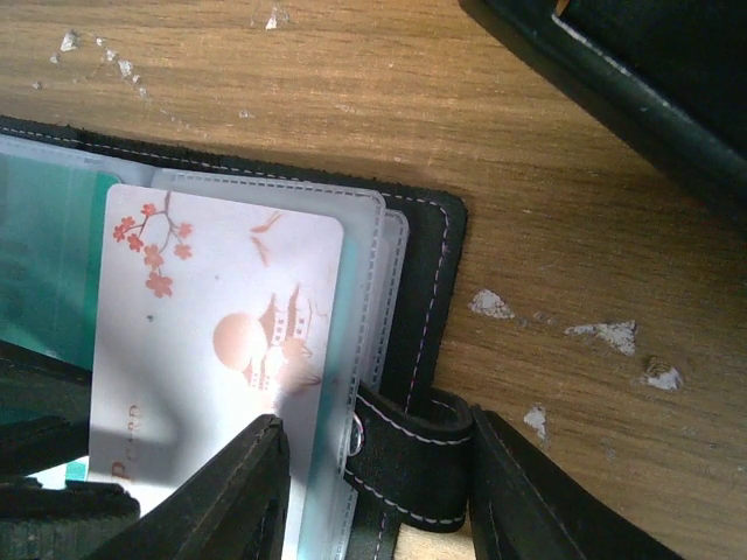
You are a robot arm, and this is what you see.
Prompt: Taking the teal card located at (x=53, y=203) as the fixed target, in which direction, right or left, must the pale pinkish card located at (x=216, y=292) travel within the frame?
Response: Left

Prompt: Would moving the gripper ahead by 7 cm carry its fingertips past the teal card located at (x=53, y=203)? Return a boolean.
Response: True

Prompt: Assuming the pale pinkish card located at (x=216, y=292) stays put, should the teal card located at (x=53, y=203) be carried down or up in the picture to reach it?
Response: Down

